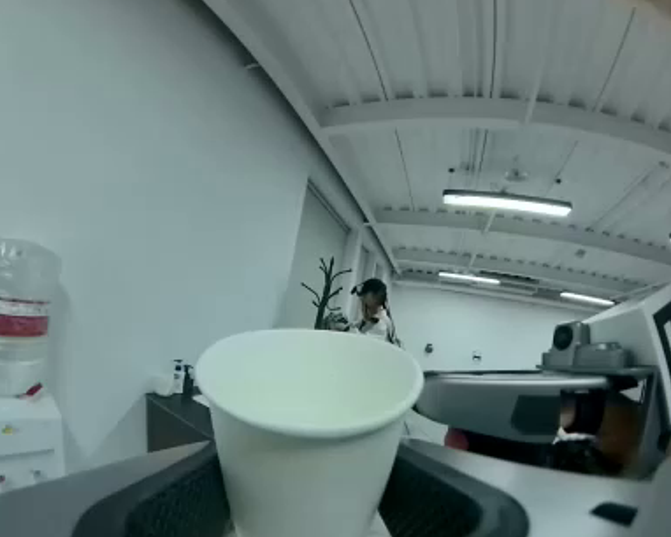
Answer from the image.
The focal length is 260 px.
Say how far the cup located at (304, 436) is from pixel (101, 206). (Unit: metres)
~1.21 metres

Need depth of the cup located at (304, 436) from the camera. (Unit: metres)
~0.05 metres

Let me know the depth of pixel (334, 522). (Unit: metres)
~0.05 metres

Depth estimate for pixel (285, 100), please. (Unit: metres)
~1.92 metres

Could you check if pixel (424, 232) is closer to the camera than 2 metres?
no

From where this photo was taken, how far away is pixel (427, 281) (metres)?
~5.09 metres

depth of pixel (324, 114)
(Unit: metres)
~2.07 metres

